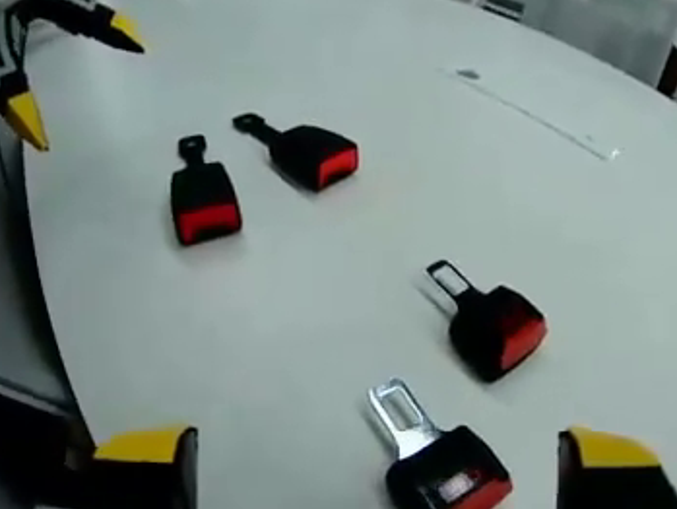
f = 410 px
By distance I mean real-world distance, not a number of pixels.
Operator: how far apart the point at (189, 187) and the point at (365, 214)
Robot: Roughly 5.6 in.
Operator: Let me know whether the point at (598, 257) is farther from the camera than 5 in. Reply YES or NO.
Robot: YES.
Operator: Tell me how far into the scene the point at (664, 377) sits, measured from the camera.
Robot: Roughly 9.1 in.
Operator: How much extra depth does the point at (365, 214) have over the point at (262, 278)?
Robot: Roughly 2.1 in.
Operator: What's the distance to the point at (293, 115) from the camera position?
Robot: Roughly 17.7 in.
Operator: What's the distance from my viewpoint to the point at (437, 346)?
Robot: Roughly 9.8 in.
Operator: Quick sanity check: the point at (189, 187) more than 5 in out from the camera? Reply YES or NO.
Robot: YES.
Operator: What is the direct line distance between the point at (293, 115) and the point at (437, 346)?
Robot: Roughly 12.4 in.
